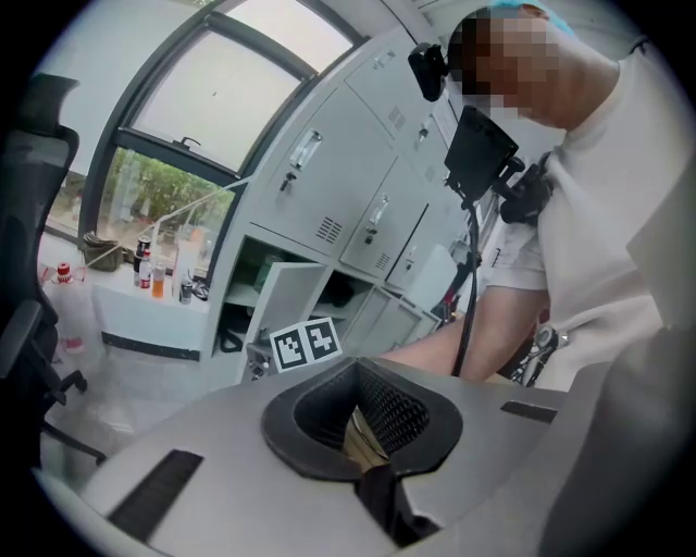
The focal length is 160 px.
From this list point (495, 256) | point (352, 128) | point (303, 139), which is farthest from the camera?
point (495, 256)

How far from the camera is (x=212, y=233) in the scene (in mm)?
780

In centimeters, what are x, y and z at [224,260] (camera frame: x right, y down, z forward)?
(-30.9, -4.3, 33.7)

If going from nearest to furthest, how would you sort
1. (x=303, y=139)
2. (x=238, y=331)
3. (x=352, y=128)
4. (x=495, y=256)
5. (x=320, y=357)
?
(x=320, y=357) < (x=303, y=139) < (x=352, y=128) < (x=238, y=331) < (x=495, y=256)

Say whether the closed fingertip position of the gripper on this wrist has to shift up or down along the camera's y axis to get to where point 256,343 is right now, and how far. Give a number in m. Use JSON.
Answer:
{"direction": "down", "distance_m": 0.084}

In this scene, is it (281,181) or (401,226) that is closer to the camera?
(281,181)

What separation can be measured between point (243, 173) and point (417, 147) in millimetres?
895

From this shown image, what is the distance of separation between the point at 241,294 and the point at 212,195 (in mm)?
694

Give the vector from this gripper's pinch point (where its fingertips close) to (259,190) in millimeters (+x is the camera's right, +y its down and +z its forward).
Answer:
(-220, -251, 207)

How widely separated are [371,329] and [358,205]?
20.00 inches

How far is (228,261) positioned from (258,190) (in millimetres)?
182

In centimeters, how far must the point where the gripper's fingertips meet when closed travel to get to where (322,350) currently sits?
14.3

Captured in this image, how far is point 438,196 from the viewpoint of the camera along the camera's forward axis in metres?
0.71

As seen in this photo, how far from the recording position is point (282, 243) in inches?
16.03

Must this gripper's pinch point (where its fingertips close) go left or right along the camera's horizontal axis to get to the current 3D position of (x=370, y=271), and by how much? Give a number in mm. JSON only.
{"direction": "right", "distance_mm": 62}

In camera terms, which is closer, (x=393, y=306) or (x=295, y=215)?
(x=295, y=215)

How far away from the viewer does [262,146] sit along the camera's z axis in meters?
0.71

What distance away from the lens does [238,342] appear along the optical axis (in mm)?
518

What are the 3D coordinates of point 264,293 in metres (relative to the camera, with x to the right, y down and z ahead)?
(-0.176, 0.030, 0.305)

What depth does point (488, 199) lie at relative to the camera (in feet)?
11.61

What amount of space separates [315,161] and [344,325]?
0.70 meters

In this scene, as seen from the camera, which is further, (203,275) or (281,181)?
(203,275)

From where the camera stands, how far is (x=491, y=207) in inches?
151.16

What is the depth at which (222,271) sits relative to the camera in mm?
343

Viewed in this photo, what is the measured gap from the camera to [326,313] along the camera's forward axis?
706 mm

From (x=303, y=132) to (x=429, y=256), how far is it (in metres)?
0.85

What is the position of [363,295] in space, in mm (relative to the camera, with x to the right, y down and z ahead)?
(52, 81, 773)
